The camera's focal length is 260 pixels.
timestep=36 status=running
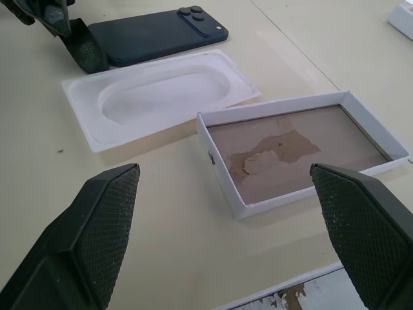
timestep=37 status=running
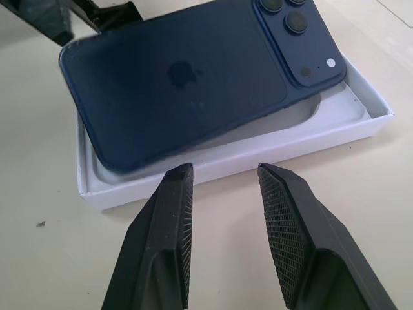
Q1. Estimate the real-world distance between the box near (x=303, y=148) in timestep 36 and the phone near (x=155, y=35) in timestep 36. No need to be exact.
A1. about 21cm

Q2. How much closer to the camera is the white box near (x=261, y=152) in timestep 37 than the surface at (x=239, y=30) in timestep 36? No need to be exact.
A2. 23cm

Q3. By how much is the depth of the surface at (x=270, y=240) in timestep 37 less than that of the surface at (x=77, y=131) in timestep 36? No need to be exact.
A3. 13cm

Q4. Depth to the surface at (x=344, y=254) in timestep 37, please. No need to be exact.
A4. about 6cm

